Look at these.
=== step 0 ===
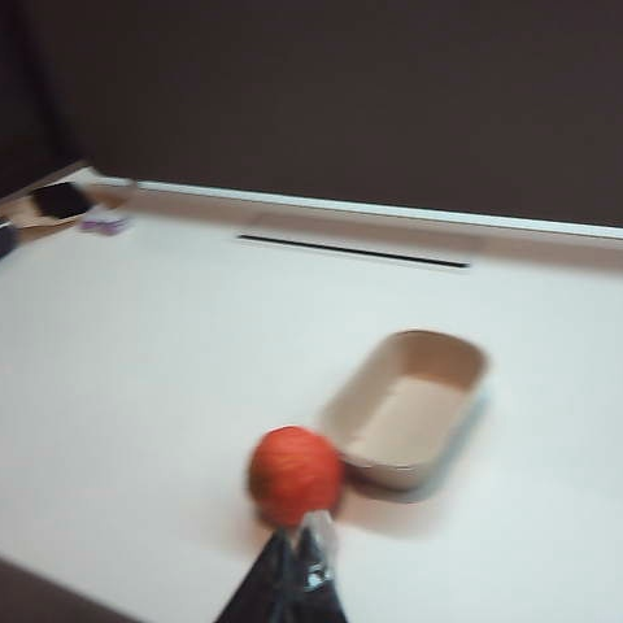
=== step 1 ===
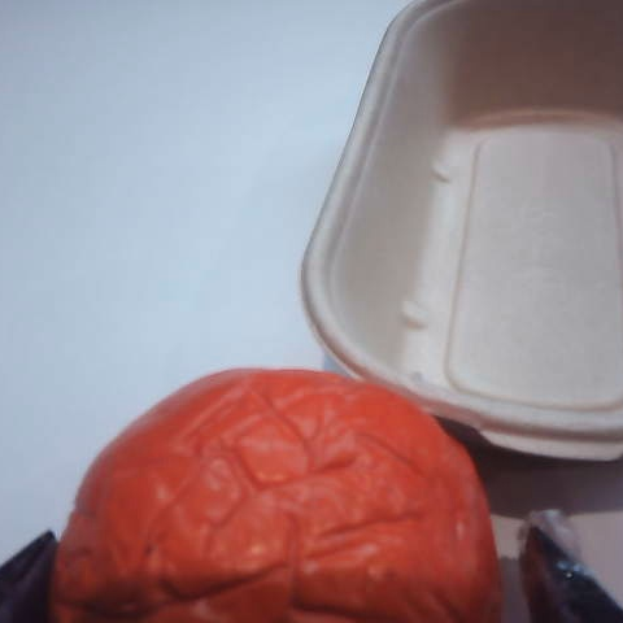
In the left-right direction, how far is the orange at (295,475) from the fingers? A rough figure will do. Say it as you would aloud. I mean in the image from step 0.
four centimetres left
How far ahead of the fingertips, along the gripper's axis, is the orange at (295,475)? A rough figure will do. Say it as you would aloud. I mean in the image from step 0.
twenty-five centimetres
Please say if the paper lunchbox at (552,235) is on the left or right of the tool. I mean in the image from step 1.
right
